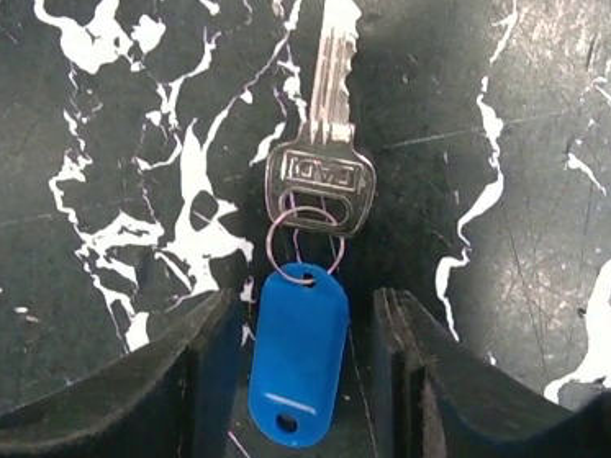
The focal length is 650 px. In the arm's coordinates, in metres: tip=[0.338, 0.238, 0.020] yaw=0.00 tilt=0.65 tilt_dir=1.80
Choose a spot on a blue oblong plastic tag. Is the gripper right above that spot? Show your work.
Blue oblong plastic tag: at (303, 319)
Going straight down, the gripper lands at: (305, 300)
Error right in the picture ≈ 0.000 m
Error up in the picture ≈ -0.005 m
Picture right, in the arm's axes = (cos(yaw), sin(yaw)) = (cos(0.00), sin(0.00)) = (1.000, 0.000)
Picture up, in the arm's axes = (-sin(yaw), cos(yaw)) = (0.000, 1.000)
Move = error right × picture right + error up × picture up = 0.000 × (1.000, 0.000) + (-0.005) × (0.000, 1.000) = (0.000, -0.005) m
New position = tip + move = (0.338, 0.238) + (0.000, -0.005) = (0.338, 0.233) m
Distance to move = √(0.000² + (-0.005)²) = 0.005 m
Lined up (within 0.02 m)? 0.005 < 0.02, so yes
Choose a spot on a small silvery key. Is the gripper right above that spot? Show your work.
Small silvery key: at (318, 166)
Going straight down, the gripper lands at: (305, 300)
Error right in the picture ≈ 0.003 m
Error up in the picture ≈ 0.031 m
Picture right, in the arm's axes = (cos(yaw), sin(yaw)) = (cos(0.00), sin(0.00)) = (1.000, 0.000)
Picture up, in the arm's axes = (-sin(yaw), cos(yaw)) = (0.000, 1.000)
Move = error right × picture right + error up × picture up = 0.003 × (1.000, 0.000) + 0.031 × (0.000, 1.000) = (0.003, 0.031) m
New position = tip + move = (0.338, 0.238) + (0.003, 0.031) = (0.341, 0.269) m
Distance to move = √(0.003² + 0.031²) = 0.031 m
Lined up (within 0.02 m)? 0.031 ≥ 0.02, so no
